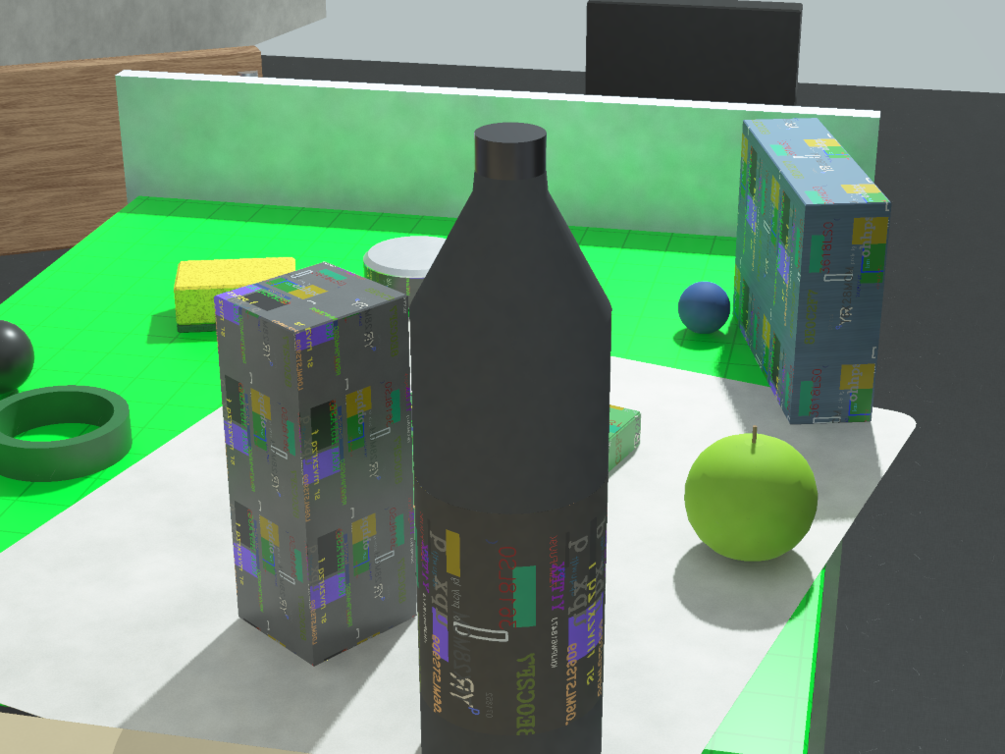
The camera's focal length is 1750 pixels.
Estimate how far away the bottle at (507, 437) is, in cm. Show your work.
Real size ≈ 8.5 cm
Endpoints: (413, 437), (608, 437)
Size in pixels = 608 - 413 = 195 px
Depth = focal length · real size / size in pixels = 1750 · 8.5 / 195 = 76.3 cm
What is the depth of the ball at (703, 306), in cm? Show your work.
Real size ≈ 3.9 cm
Endpoints: (685, 288), (722, 325)
Size in pixels = √((722 - 685)² + (325 - 288)²) = 52 px
Depth = focal length · real size / size in pixels = 1750 · 3.9 / 52 = 131.2 cm
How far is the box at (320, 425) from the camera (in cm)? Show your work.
Real size ≈ 20.6 cm
Endpoints: (308, 266), (338, 654)
Size in pixels = √((338 - 308)² + (654 - 266)²) = 389 px
Depth = focal length · real size / size in pixels = 1750 · 20.6 / 389 = 92.7 cm
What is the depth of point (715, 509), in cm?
98.6
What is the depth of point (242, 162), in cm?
159.3
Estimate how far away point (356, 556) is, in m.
0.917
